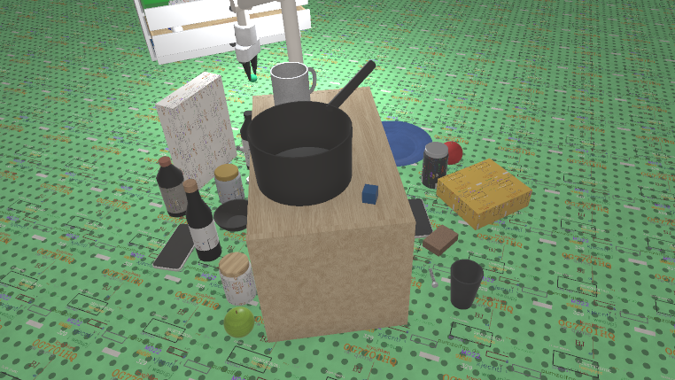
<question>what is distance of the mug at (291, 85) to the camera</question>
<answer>1.13 m</answer>
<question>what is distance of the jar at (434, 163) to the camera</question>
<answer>1.38 m</answer>
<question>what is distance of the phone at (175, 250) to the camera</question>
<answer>1.29 m</answer>
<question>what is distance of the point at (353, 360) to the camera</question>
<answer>1.03 m</answer>
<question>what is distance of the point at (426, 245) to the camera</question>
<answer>1.26 m</answer>
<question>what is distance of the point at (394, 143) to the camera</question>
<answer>1.63 m</answer>
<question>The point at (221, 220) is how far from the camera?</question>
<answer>1.36 m</answer>
